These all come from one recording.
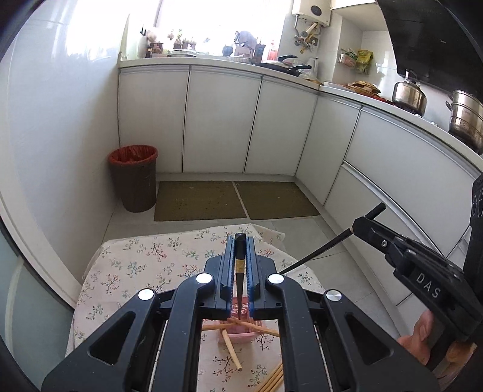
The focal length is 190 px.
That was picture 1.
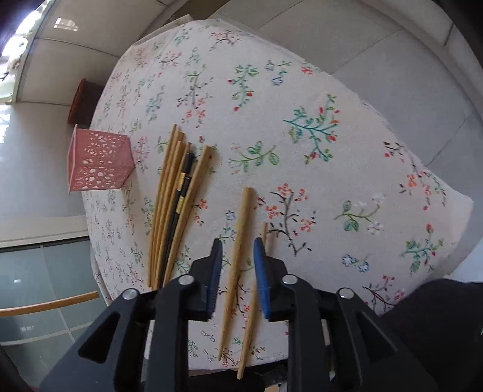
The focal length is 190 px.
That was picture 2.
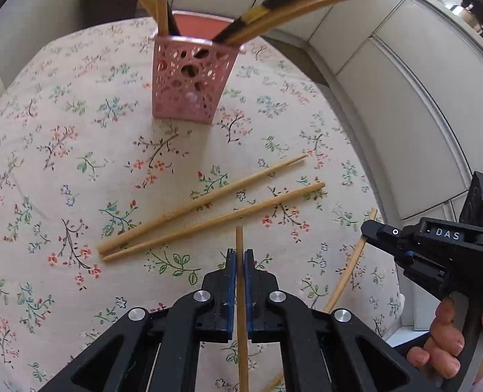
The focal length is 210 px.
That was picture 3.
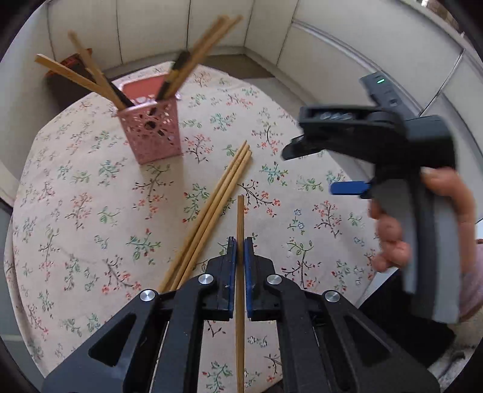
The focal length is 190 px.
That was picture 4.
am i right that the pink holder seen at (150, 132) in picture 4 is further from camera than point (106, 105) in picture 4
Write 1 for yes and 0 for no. 0
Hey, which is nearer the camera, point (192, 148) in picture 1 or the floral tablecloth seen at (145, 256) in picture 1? the floral tablecloth seen at (145, 256) in picture 1
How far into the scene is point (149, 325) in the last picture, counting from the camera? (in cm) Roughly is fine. Close to 5 cm.
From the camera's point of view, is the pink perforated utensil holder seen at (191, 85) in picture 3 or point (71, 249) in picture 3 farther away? Looks like the pink perforated utensil holder seen at (191, 85) in picture 3.
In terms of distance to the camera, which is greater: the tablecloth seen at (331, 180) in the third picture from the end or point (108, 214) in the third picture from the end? point (108, 214) in the third picture from the end
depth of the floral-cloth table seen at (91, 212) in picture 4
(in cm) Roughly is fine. 19 cm.
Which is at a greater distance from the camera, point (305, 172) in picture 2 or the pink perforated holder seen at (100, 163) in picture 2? The pink perforated holder seen at (100, 163) in picture 2, by depth.
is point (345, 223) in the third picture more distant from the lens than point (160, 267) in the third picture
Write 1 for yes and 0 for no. 1
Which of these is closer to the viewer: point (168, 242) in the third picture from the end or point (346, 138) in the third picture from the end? Point (346, 138) in the third picture from the end, by the look of it.
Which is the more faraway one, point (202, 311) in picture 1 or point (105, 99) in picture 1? Probably point (105, 99) in picture 1.
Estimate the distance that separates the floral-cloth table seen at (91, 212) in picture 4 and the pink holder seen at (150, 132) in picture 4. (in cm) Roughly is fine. Estimated: 13 cm.
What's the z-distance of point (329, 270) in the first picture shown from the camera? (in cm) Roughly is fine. About 77 cm from the camera.
